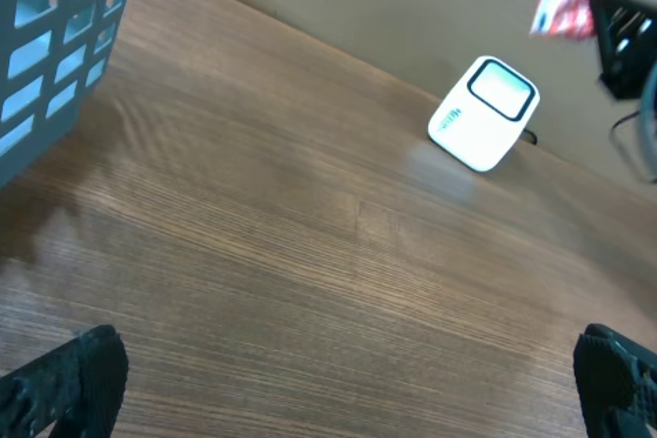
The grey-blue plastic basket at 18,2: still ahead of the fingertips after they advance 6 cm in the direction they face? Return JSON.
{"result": true}
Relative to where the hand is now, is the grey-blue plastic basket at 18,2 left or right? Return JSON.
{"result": "left"}
